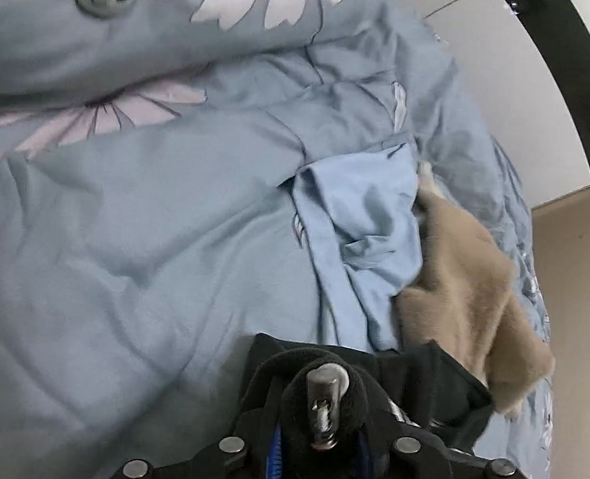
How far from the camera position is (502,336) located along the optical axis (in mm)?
332

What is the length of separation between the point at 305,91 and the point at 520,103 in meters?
1.178

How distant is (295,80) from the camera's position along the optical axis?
274 mm

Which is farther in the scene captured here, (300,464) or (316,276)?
(316,276)

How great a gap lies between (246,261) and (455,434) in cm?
23.4

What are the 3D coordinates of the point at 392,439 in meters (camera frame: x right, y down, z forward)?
(0.026, 0.052, 0.069)

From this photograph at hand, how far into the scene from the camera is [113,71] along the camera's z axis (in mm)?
140

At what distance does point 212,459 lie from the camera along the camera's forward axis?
0.063 metres

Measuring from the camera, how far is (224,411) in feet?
0.503

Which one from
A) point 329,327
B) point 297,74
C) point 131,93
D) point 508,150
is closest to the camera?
point 131,93

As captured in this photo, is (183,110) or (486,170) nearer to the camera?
(183,110)

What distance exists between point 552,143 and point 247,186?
1.415 metres

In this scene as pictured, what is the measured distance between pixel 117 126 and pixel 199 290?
0.368 ft

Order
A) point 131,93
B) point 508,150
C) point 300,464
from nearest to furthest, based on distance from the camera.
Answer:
point 300,464
point 131,93
point 508,150

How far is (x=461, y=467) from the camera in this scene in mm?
58

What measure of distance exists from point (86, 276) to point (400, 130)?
365 millimetres

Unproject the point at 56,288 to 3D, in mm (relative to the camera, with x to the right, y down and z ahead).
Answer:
(-97, 14, 101)

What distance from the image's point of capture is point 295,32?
0.684ft

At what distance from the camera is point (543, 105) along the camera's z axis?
90.7cm

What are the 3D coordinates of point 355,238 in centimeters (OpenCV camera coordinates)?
(4.9, -0.1, 25.7)

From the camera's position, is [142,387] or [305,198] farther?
[305,198]

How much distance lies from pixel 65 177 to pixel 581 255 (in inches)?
121.22

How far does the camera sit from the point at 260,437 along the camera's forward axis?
0.074m
